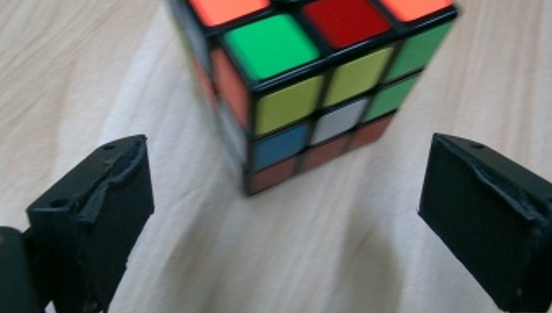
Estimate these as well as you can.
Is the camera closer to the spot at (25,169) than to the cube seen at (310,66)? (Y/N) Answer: N
